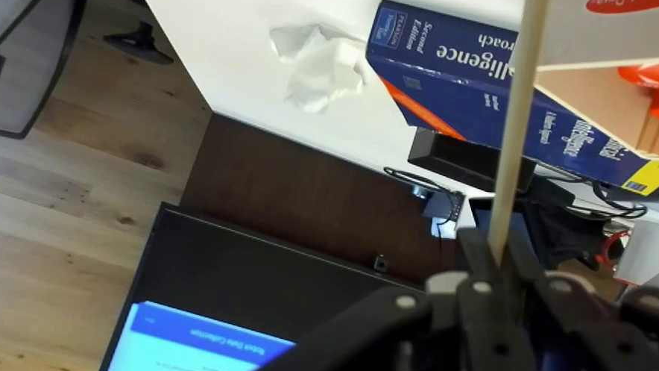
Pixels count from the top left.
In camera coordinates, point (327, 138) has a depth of 1.35 m.
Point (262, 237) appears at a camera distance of 1.57 m.
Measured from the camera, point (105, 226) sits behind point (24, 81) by 0.29 m.
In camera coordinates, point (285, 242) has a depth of 1.57 m.
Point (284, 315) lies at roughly 1.54 m from the camera.
